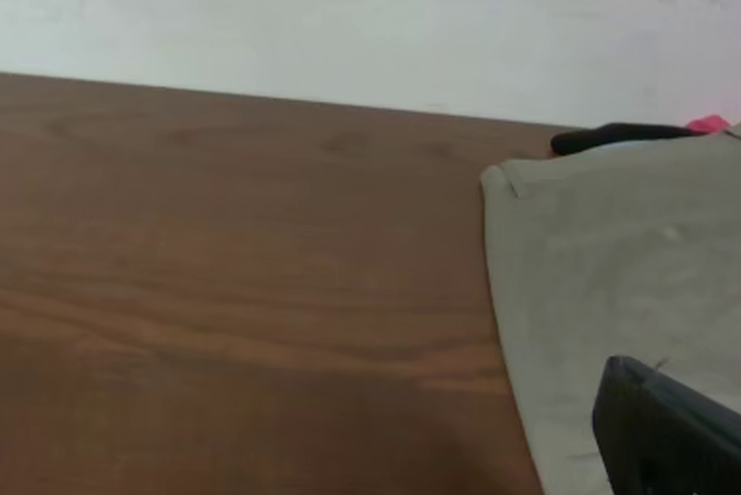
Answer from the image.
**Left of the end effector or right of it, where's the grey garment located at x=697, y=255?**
right

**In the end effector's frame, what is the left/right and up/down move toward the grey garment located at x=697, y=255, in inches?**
right: 10.5 in, down: 5.4 in

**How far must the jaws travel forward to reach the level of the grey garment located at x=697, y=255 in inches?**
10.9 in

